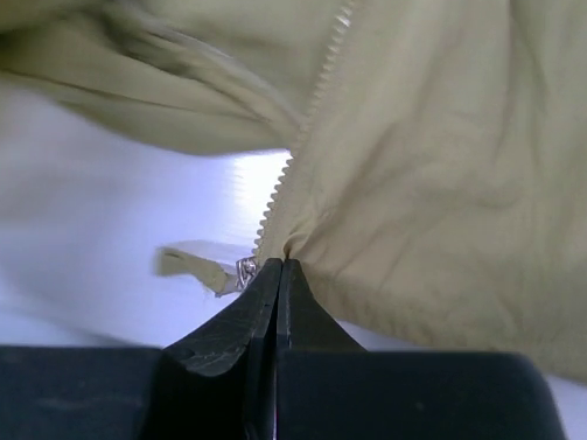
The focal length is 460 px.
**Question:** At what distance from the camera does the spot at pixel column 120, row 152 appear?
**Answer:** roughly 8.5 in

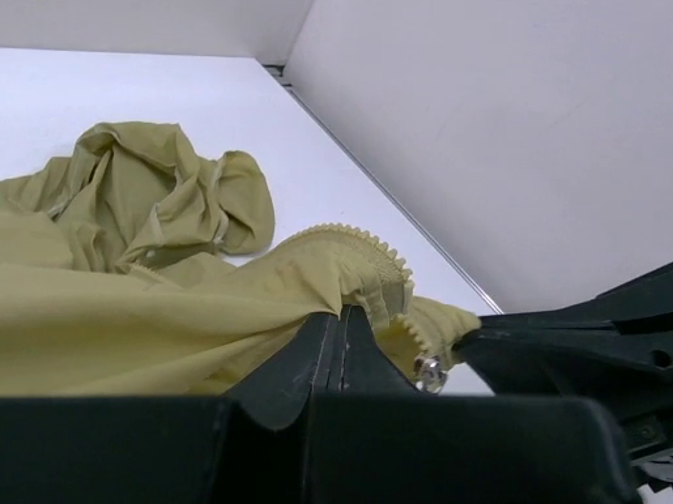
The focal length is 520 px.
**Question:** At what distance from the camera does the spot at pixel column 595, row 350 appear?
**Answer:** roughly 7.6 in

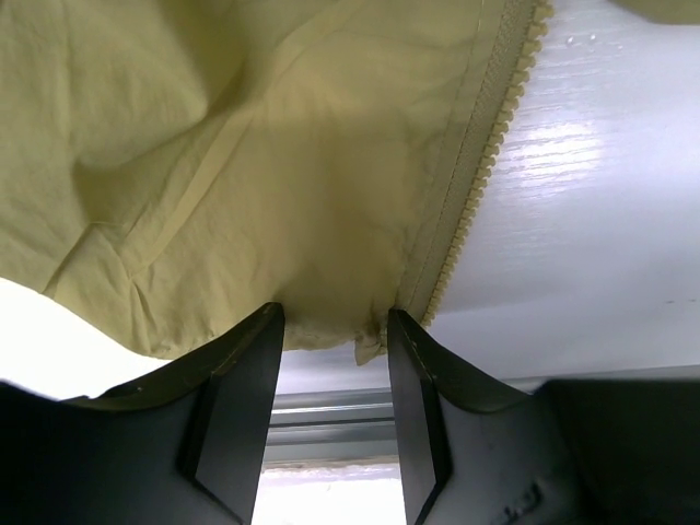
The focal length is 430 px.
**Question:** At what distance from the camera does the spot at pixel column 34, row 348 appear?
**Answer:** roughly 6.6 in

